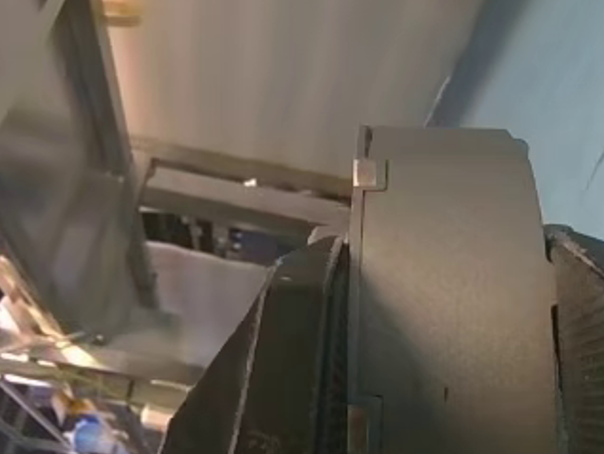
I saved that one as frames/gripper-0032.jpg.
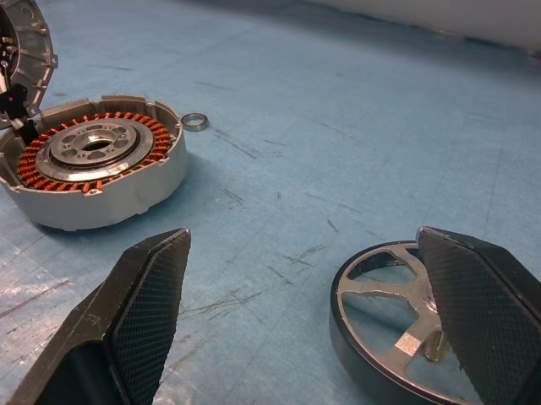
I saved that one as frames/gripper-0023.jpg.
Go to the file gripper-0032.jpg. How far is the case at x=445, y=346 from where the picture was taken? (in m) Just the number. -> 0.085
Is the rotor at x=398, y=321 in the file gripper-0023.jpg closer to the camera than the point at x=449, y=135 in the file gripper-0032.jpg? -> No.
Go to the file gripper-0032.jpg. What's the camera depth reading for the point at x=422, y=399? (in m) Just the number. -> 0.084
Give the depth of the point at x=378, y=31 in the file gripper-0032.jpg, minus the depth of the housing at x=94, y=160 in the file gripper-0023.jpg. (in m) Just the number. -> 0.647
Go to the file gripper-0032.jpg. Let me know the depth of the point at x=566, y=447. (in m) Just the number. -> 0.082
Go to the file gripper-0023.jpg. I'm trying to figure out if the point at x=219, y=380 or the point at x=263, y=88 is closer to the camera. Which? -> point at x=219, y=380
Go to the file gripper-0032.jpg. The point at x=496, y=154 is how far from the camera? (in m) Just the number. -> 0.104
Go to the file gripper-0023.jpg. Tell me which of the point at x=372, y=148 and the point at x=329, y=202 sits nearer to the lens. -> point at x=329, y=202
